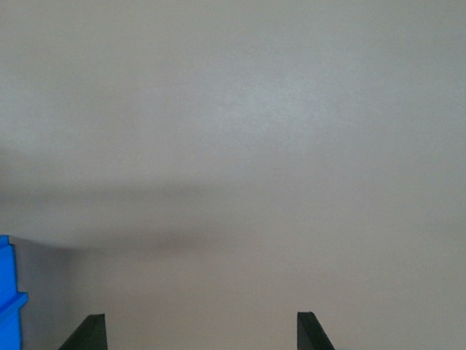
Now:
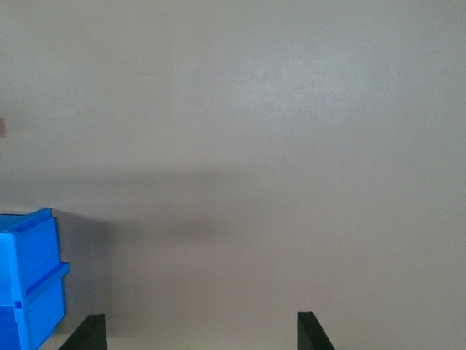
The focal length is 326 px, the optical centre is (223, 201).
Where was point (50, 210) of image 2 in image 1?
[7, 237]
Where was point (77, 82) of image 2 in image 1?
[39, 105]
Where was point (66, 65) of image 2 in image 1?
[28, 87]
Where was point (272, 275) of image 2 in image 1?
[242, 300]
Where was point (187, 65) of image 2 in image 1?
[154, 90]
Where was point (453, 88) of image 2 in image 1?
[407, 118]
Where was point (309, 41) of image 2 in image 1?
[274, 71]
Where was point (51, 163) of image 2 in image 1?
[9, 187]
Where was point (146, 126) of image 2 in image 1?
[112, 150]
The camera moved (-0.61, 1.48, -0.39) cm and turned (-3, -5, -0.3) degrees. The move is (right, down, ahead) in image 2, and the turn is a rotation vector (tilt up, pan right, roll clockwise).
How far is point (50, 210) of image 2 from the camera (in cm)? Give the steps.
In image 1: (7, 237)
Lens distortion: small
With the camera's turn undone = (7, 237) rotated by (3, 5, 0.3) degrees = (46, 217)
Shift in y = 217 − 210 = 7 px, too small to triangulate
Estimated depth ≈ 64.8 cm
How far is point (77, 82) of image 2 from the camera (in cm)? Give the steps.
In image 1: (39, 105)
Lens distortion: small
With the camera's turn undone = (39, 105) rotated by (3, 5, 0.3) degrees = (73, 90)
Shift in y = 90 − 82 = 8 px, too small to triangulate
Estimated depth ≈ 58.3 cm
